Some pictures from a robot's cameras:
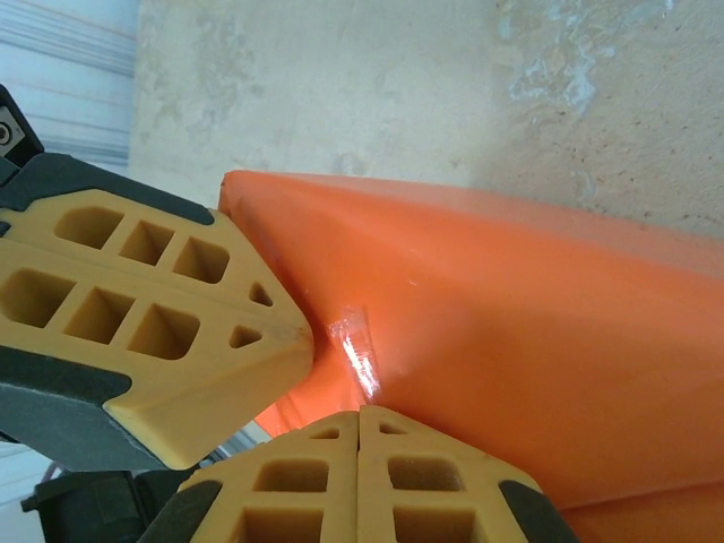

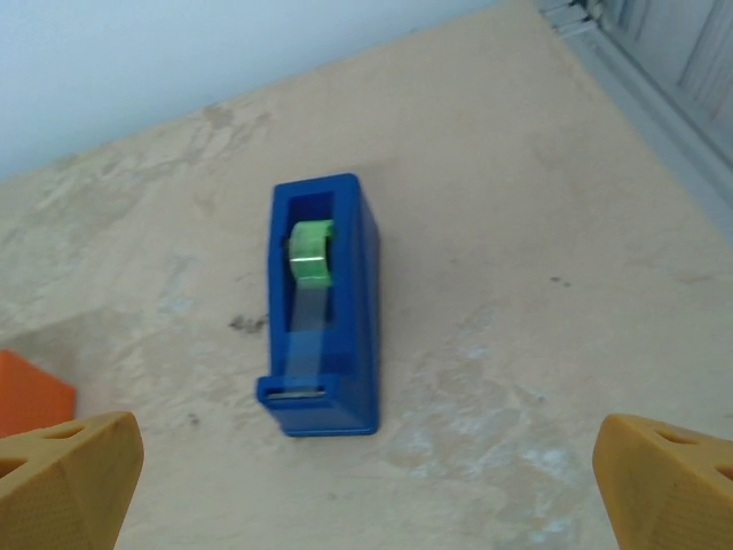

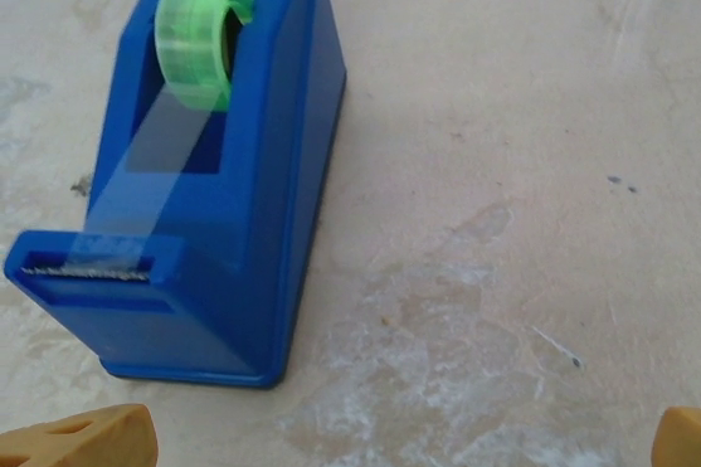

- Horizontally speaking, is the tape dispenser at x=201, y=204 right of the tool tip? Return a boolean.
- False
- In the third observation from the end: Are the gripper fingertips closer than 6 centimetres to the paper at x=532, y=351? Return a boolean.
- True
